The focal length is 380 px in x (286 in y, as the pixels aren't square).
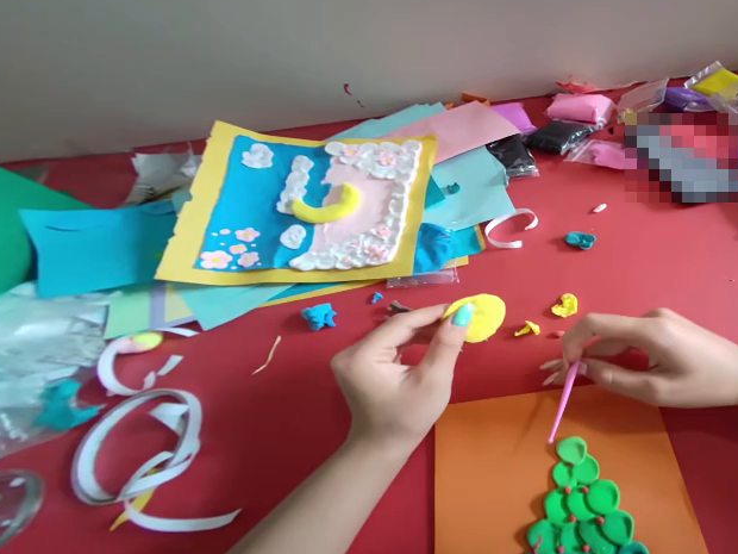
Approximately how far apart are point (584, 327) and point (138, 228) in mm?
482

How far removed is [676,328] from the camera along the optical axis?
0.149 meters

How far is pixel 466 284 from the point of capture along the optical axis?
324 millimetres

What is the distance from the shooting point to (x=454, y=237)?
1.159 ft

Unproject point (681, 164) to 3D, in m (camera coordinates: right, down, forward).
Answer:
(0.274, -0.148, 0.279)

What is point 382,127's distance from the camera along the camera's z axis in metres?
0.493

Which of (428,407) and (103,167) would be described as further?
(103,167)

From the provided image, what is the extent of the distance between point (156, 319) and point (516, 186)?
1.153ft

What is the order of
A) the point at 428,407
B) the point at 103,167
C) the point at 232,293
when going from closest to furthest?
the point at 428,407 < the point at 232,293 < the point at 103,167

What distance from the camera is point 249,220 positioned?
1.536 ft

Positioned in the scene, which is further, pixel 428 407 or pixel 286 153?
pixel 286 153

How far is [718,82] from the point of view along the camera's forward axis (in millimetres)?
303

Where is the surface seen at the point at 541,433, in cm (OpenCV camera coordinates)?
(10.0, 13.5, 22.5)

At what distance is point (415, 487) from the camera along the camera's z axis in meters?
0.252

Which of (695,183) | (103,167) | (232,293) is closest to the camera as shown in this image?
(695,183)

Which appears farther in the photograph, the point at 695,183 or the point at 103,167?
the point at 103,167

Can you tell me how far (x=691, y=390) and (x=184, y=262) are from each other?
0.429m

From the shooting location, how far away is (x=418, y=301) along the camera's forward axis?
0.341 meters

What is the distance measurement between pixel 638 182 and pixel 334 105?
0.389m

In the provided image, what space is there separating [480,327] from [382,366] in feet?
0.204

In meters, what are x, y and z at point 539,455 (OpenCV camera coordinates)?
(0.095, 0.149, 0.218)

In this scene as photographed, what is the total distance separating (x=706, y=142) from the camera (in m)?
0.257

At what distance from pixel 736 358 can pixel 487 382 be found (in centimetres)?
16.6
